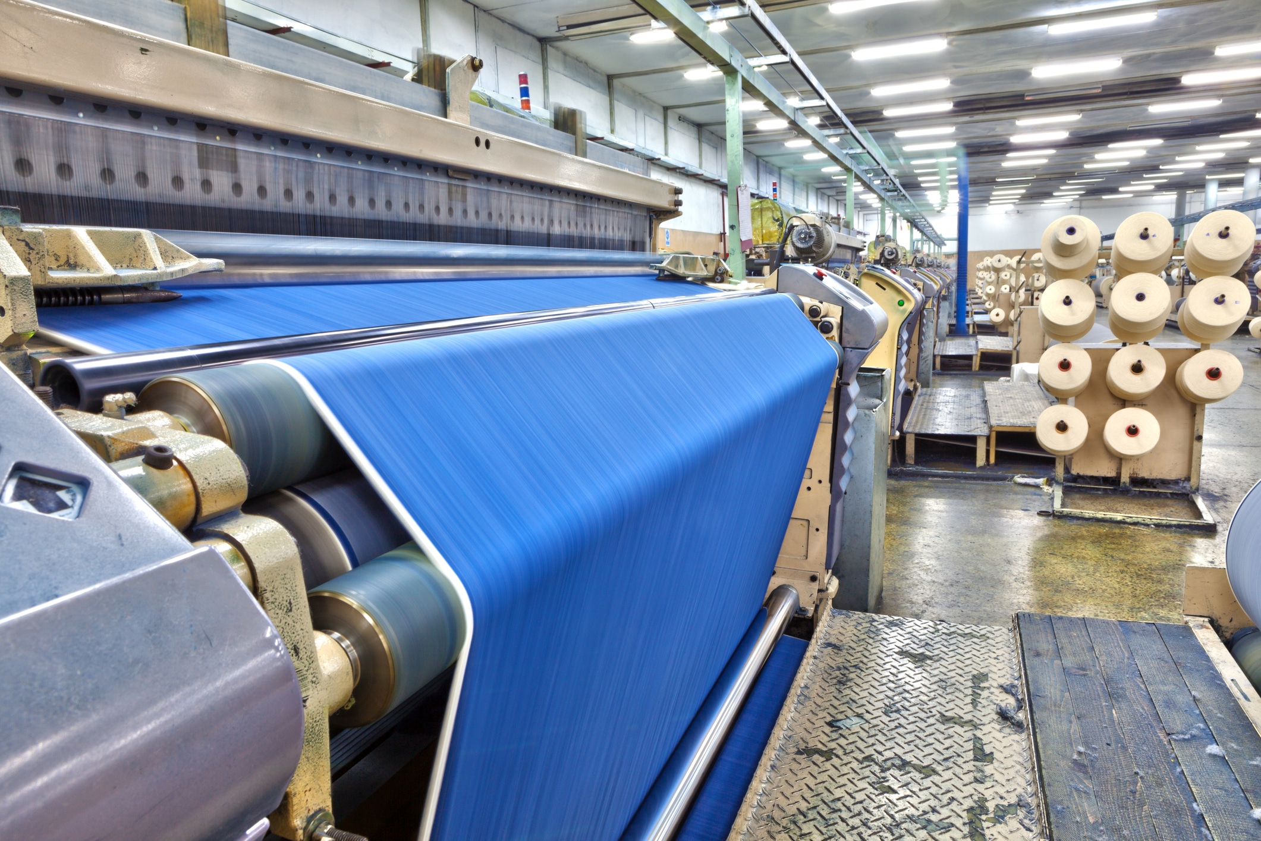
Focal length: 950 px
I'd like the distance from the camera to the metal pipe seen at column 182, row 360.
(A) 1.5 metres
(B) 2.6 metres
(A) 1.5 metres
